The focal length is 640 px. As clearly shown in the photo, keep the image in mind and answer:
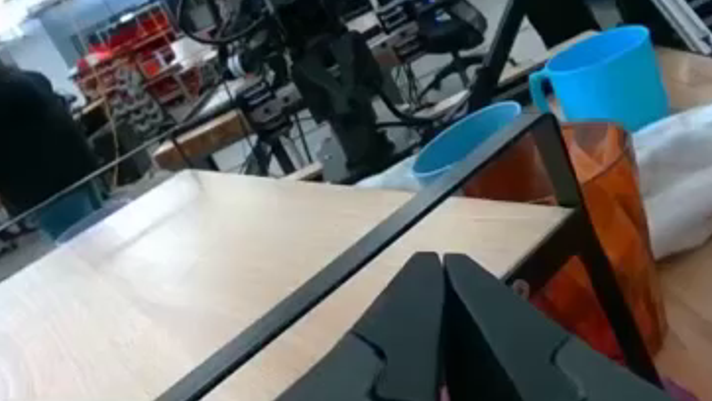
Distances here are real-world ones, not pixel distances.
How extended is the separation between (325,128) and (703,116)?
546 mm

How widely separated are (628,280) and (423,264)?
239 mm

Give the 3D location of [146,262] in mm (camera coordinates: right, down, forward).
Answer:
(-109, 32, 342)

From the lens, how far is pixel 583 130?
13.02 inches

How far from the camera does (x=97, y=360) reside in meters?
0.250

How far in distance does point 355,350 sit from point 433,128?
0.692 m

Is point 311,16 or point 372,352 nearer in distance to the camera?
point 372,352

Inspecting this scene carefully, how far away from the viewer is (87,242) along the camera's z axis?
1.460ft

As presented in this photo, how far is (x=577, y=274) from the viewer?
20.5 centimetres

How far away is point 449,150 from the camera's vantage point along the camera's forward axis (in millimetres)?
414

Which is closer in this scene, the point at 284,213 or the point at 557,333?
the point at 557,333

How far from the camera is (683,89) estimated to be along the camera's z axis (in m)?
0.579

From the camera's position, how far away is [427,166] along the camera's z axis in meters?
0.405

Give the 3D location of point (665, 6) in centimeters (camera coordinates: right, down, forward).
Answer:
(34.2, -21.3, 67.3)

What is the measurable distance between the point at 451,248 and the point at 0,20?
5014mm

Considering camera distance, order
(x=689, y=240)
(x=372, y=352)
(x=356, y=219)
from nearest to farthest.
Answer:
(x=372, y=352)
(x=356, y=219)
(x=689, y=240)

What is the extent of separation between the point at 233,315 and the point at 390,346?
16.8cm

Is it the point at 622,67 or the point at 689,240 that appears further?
the point at 622,67

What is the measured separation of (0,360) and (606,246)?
28.7cm

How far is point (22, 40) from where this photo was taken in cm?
444.5

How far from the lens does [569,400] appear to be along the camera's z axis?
0.196 ft

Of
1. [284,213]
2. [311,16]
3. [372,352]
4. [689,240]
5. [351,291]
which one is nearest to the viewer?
[372,352]

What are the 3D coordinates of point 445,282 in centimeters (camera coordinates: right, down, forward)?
(1.3, 1.2, 9.1)
